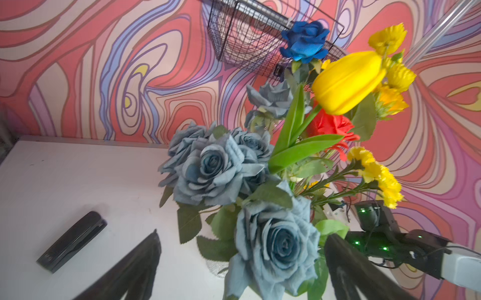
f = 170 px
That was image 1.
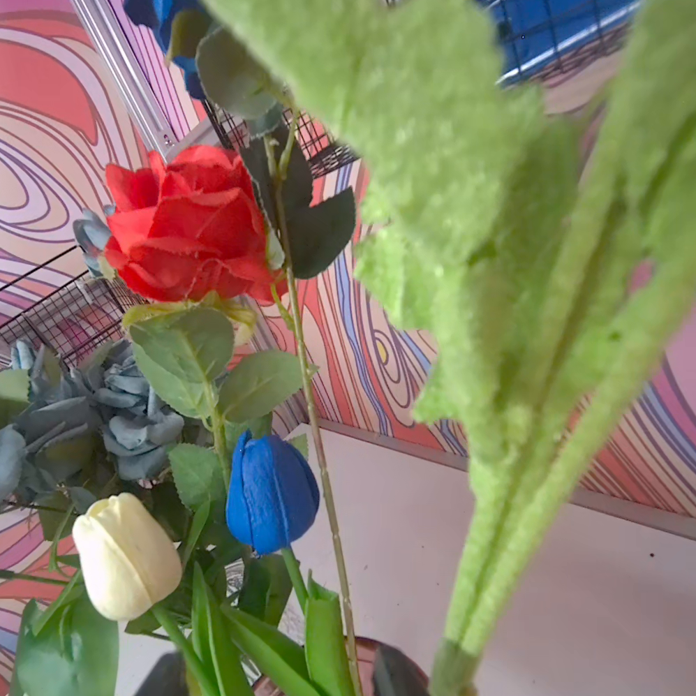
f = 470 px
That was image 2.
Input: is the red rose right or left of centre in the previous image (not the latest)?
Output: Right
